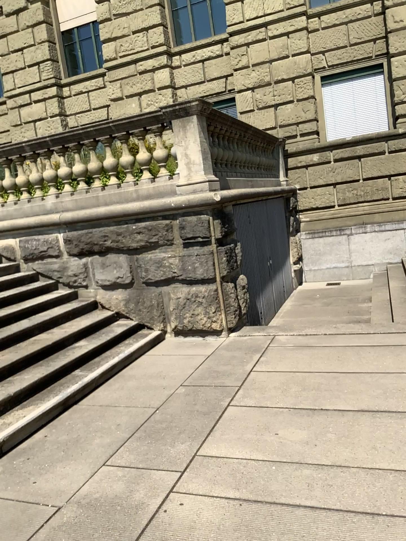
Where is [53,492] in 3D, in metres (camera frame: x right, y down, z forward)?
(-0.92, 1.40, 2.78)

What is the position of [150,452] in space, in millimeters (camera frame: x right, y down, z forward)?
(-355, 1284, 3094)

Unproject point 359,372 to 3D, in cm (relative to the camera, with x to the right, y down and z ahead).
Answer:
(140, 95, 401)

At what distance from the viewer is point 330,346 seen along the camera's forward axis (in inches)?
188

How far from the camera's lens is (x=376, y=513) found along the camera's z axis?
7.28 feet

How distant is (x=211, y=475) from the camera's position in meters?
2.72

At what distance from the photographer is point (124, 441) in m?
3.29

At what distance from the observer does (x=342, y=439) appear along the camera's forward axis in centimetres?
293

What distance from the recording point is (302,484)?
253cm

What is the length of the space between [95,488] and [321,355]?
8.61 ft

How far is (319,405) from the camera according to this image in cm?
345

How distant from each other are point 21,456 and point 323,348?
3012 mm

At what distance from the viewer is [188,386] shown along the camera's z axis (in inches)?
164

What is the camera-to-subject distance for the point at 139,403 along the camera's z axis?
3928 mm

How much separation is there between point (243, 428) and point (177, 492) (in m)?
0.78
